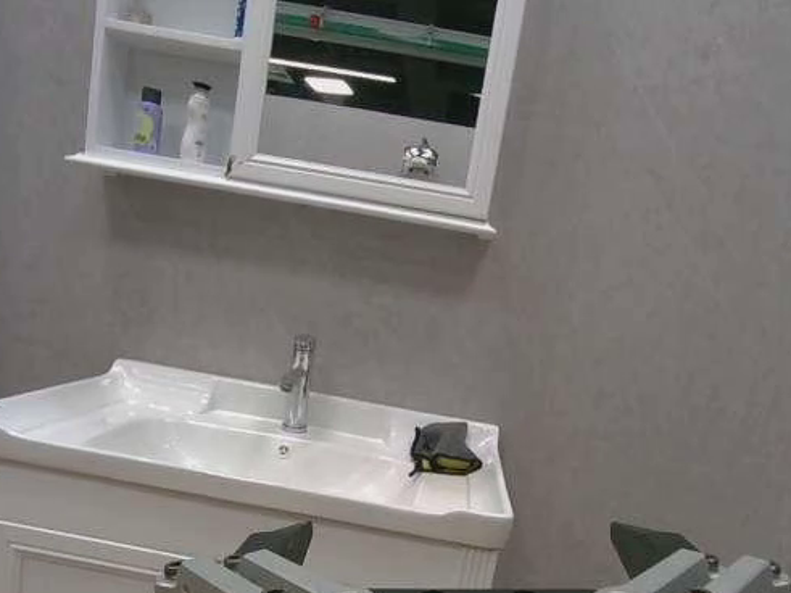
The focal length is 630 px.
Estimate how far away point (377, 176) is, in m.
1.154
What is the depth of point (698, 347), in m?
1.249
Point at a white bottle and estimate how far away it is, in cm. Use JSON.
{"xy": [198, 111], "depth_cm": 115.7}
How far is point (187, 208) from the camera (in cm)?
125.8
